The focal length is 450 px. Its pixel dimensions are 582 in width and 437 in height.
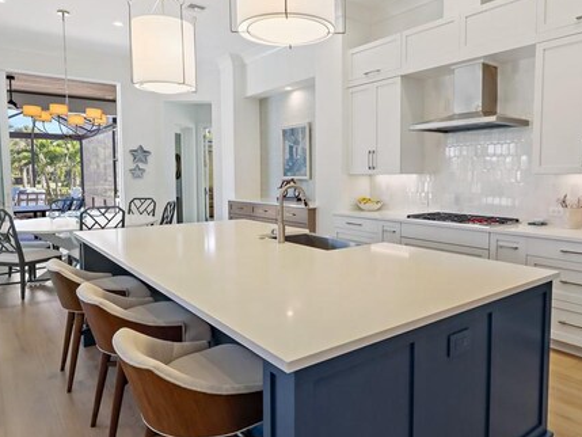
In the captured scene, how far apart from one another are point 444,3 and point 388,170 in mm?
1600

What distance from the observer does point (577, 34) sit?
2.92 meters

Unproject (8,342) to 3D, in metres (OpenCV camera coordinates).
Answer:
(-2.13, 0.95, 3.61)

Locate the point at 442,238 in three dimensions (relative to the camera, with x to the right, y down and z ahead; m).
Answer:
(1.30, 0.17, 3.71)

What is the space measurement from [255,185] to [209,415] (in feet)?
19.6

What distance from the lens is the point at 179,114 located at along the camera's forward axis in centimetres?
903

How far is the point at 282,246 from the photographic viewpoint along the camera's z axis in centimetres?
263

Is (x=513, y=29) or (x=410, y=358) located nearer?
(x=410, y=358)

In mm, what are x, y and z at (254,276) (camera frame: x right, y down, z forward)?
(-147, 239, 1878)

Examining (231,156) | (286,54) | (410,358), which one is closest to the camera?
(410,358)

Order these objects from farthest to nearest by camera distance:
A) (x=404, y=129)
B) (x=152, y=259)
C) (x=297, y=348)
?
(x=404, y=129) → (x=152, y=259) → (x=297, y=348)

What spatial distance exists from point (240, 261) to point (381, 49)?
10.3 feet

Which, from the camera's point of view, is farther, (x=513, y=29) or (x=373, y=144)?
(x=373, y=144)

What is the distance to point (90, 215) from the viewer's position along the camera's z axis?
16.7 feet

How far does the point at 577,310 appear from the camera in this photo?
289 centimetres

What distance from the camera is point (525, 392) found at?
1.79 meters

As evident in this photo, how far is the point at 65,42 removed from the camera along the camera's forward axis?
259 inches

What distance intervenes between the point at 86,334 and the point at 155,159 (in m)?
4.75

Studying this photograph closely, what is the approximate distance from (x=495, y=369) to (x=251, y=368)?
2.98 feet

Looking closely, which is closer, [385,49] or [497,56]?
[497,56]

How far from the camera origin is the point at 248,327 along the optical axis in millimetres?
1261

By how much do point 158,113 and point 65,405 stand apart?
6.02 m

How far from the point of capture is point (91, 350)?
3416 millimetres
